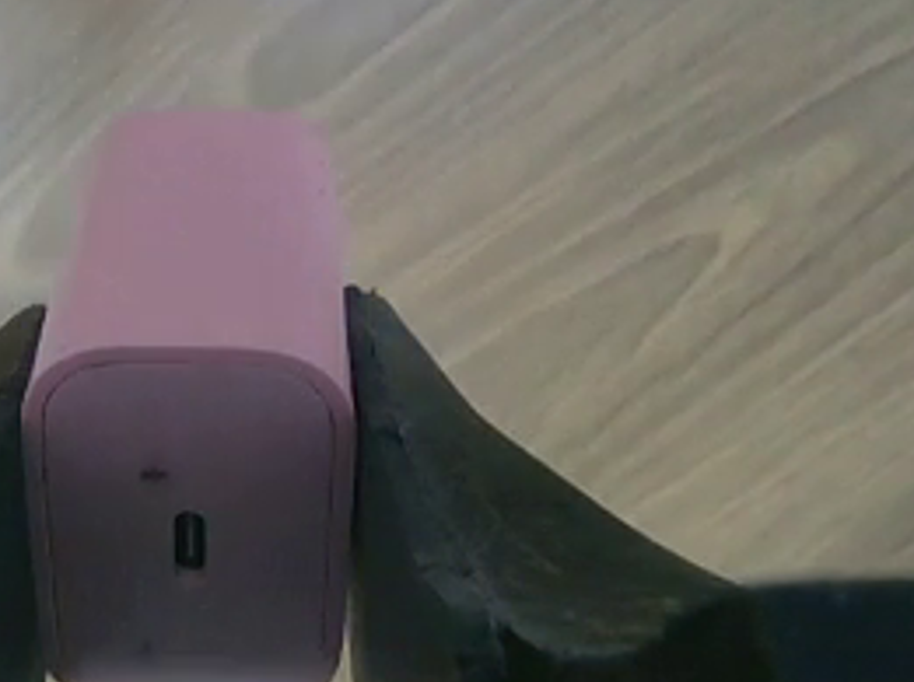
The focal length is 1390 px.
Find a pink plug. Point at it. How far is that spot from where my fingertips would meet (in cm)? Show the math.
Where the fingertips would meet: pixel (203, 336), depth ≈ 14.9 cm
Pink plug: pixel (190, 498), depth ≈ 11.3 cm
Ahead = object depth - fingertip depth = 11.3 - 14.9 = -3.6 cm
Right of the fingertips ≈ 0.0 cm
Down from the fingertips ≈ 0.9 cm
Total distance = √(ahead² + right² + down²) = √((-3.6)² + 0.0² + 0.9²) = 3.7 cm
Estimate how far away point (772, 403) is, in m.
0.27
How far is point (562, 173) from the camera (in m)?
0.24
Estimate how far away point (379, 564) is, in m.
0.10
